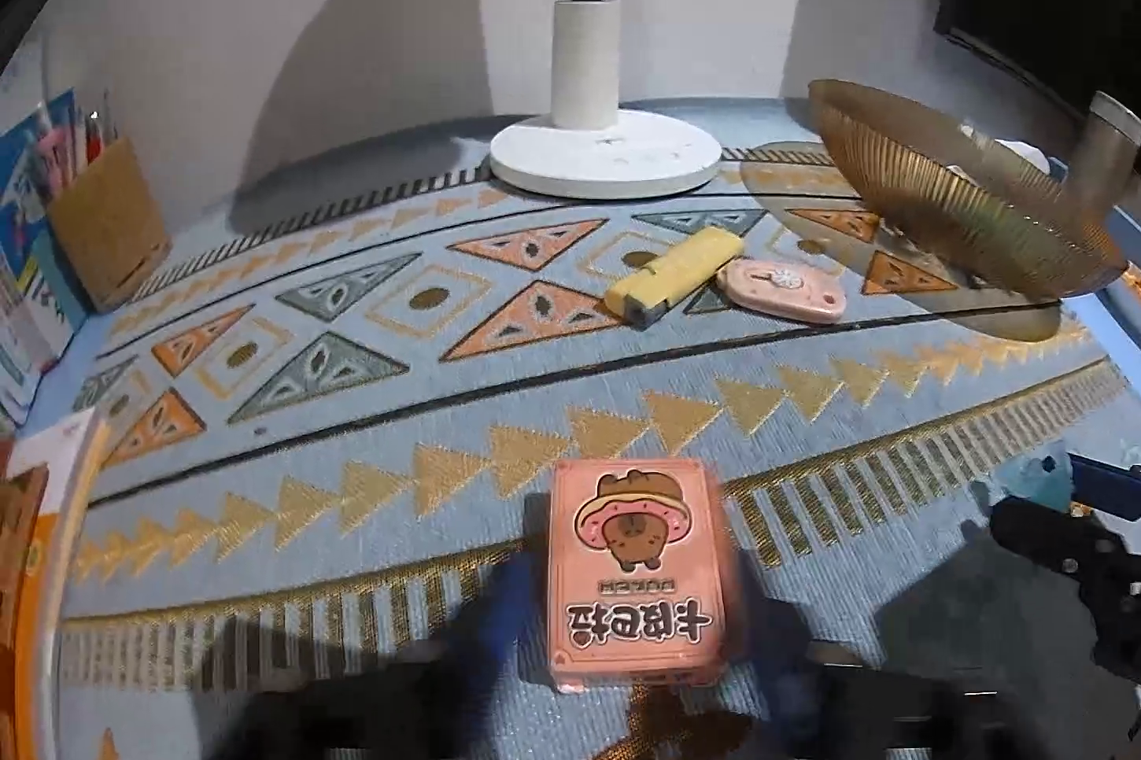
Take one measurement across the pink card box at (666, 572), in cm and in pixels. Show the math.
Physical span ~ 4.4 cm
Opposite edges: (545, 576), (735, 571)
Apparent span = sqrt((735 - 545)**2 + (576 - 571)**2) = 190 px
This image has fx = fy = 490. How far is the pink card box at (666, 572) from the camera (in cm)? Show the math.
Depth = focal length * physical span / apparent span = 490 * 4.4 / 190 = 11.3 cm
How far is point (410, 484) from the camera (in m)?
0.141
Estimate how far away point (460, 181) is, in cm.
27.2
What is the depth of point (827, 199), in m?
0.283
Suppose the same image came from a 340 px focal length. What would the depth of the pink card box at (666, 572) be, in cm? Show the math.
Depth = focal length * physical span / apparent span = 340 * 4.4 / 190 = 7.9 cm
